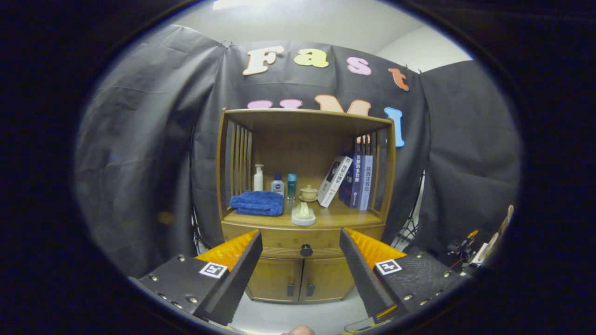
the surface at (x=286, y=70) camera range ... 31in
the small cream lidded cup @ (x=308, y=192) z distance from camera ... 27in
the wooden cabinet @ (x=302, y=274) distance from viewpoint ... 17in
